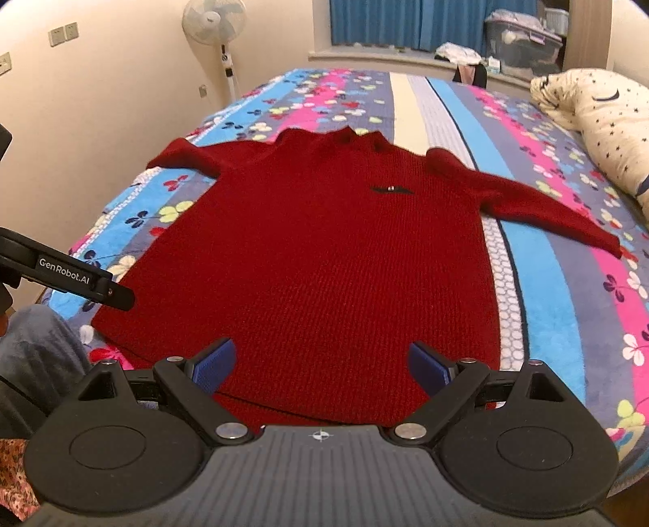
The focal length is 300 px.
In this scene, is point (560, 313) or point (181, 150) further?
point (181, 150)

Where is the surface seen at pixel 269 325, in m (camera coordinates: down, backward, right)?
(0.060, -0.333, -0.058)

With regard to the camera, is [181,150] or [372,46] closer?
[181,150]

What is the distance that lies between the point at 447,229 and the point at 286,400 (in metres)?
0.328

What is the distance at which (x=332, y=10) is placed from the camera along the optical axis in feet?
6.266

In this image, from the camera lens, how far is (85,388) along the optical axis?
6.4cm

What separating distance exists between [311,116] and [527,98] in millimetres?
1822

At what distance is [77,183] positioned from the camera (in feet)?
3.427

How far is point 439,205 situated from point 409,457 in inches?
18.80

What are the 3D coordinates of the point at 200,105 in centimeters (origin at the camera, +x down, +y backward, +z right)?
(-121.5, -185.9, -88.6)

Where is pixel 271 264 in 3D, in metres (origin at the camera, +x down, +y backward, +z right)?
(-0.009, -0.395, -0.065)

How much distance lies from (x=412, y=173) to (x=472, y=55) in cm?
191.5

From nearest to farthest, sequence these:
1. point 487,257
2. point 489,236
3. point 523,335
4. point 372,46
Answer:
point 523,335
point 487,257
point 489,236
point 372,46

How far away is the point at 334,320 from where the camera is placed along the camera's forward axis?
33.3cm

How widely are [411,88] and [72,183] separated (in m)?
1.610

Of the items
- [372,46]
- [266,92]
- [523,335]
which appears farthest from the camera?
[372,46]

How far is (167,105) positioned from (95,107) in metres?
0.595

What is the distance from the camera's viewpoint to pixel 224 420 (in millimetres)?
60

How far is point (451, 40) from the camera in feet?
6.055

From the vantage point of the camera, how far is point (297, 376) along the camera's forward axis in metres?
0.293

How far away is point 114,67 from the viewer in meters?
1.023

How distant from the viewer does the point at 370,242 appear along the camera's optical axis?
1.371ft

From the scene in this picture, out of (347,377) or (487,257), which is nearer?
(347,377)
